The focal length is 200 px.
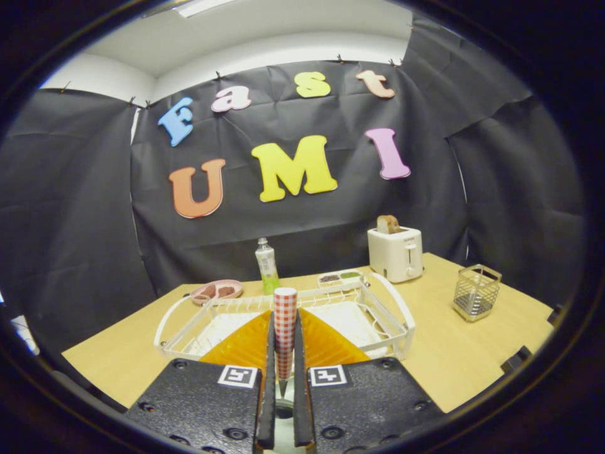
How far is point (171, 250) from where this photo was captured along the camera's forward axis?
0.873 metres

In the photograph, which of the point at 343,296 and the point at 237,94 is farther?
the point at 237,94

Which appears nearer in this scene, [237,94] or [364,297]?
[364,297]

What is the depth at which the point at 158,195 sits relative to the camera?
85.7cm

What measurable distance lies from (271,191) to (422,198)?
0.737 m

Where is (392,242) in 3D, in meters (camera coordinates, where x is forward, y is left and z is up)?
(0.559, -0.267, -0.050)

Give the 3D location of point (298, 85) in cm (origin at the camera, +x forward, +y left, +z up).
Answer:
(85.6, 0.1, 90.4)

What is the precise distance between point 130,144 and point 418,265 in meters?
1.619

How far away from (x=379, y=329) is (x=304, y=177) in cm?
73.7

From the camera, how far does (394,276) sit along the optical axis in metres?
0.563

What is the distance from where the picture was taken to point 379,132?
0.864m

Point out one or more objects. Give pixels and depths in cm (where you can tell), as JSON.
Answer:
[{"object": "checked plate", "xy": [285, 328], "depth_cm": 10.2}, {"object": "wire basket", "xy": [476, 292]}, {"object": "toaster", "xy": [396, 253], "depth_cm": 55.5}, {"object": "white dish rack", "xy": [397, 315]}]

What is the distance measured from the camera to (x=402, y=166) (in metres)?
0.867

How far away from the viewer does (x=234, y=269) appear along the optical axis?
2.921ft

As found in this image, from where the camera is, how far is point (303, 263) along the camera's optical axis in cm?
88.9

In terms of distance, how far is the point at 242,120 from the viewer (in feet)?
2.833

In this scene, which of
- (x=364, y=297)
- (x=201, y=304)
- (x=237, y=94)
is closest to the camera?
(x=364, y=297)

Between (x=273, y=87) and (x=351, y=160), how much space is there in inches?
25.89
